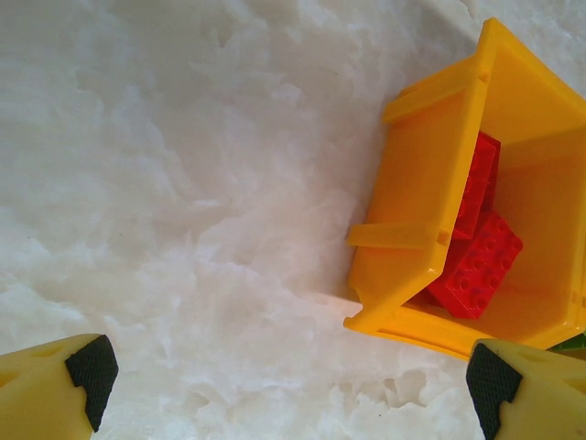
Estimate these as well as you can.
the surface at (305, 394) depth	22.3 centimeters
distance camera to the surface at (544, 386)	6.8 centimeters
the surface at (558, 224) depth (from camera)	23.0 centimeters
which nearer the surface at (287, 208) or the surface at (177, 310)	The surface at (177, 310)
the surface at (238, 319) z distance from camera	20.7 centimeters
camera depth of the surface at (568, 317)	21.0 centimeters
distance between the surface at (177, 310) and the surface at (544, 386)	16.6 centimeters
